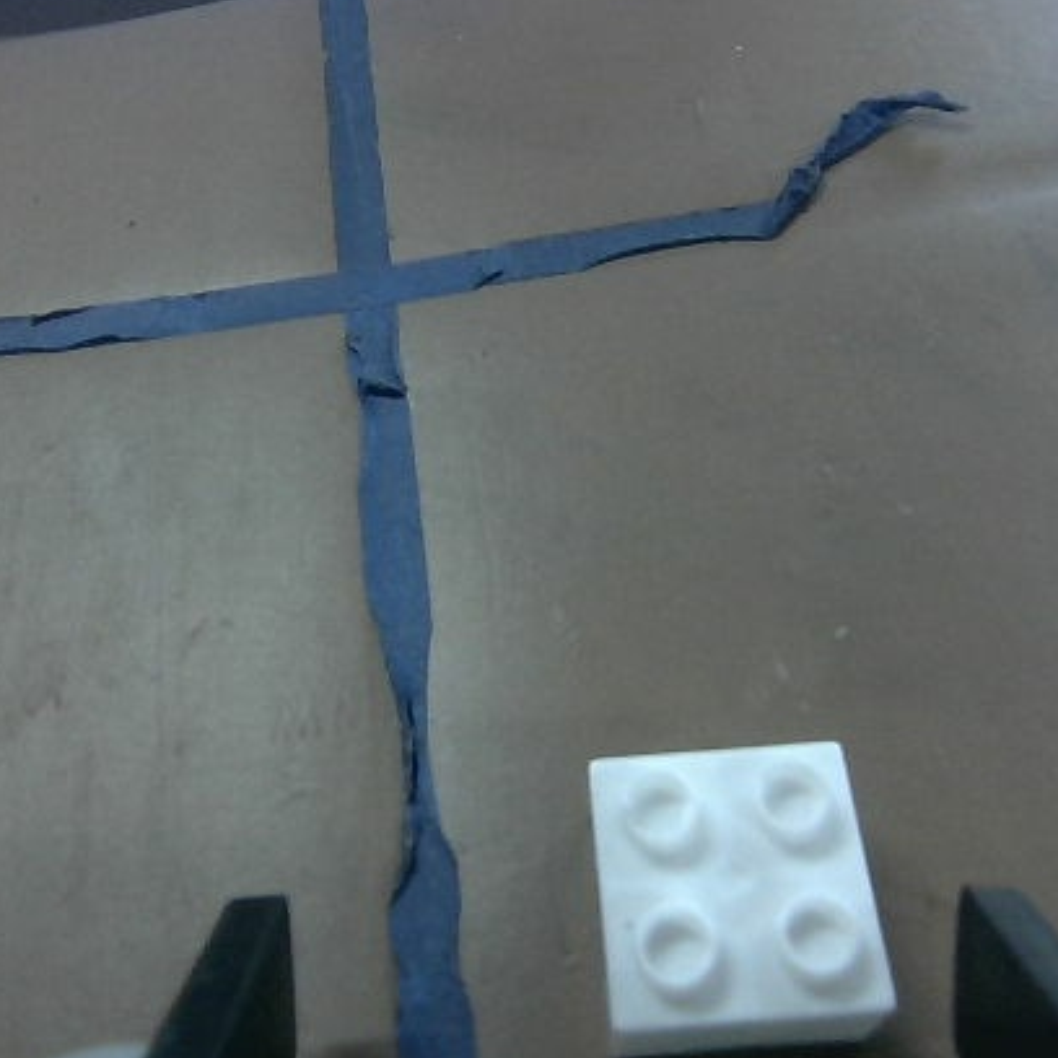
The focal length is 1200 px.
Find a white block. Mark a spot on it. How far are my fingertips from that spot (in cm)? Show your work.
Where the fingertips would meet: pixel (620, 940), depth ≈ 16.0 cm
White block: pixel (735, 875), depth ≈ 14.0 cm
Forward = object depth - fingertip depth = 14.0 - 16.0 = -2.0 cm
Right of the fingertips ≈ 1.2 cm
Down from the fingertips ≈ -1.5 cm
Total distance = √(forward² + right² + down²) = √((-2.0)² + 1.2² + (-1.5)²) = 2.8 cm
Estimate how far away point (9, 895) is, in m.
0.166
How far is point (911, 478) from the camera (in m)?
0.191
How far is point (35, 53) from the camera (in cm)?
27.2
